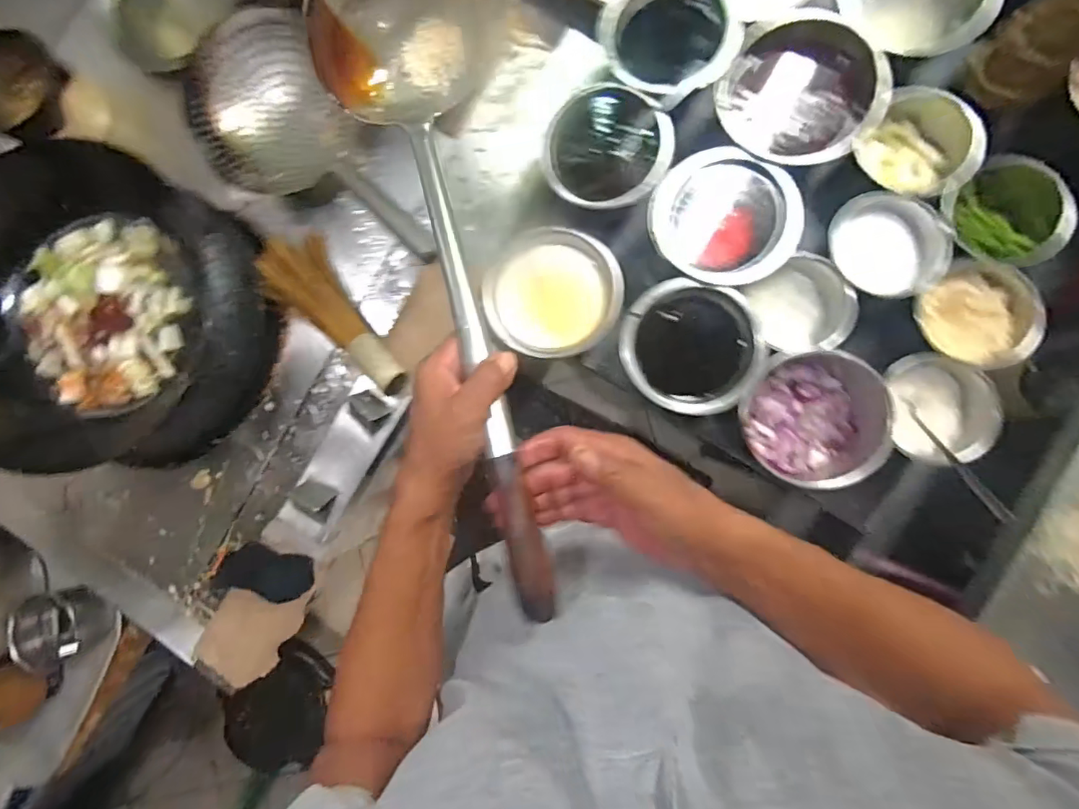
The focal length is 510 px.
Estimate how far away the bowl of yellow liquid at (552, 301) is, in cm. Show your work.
Edge pixels: (480, 294), (624, 294)
Real size ≈ 20.1 cm
Size in the image = 624 - 480 = 144 px
Distance = focal length · real size / size in the image = 510 · 20.1 / 144 = 71.2 cm
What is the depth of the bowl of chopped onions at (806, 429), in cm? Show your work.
Edge pixels: (738, 417), (892, 417)
Real size ≈ 18.8 cm
Size in the image = 892 - 738 = 154 px
Distance = focal length · real size / size in the image = 510 · 18.8 / 154 = 62.3 cm
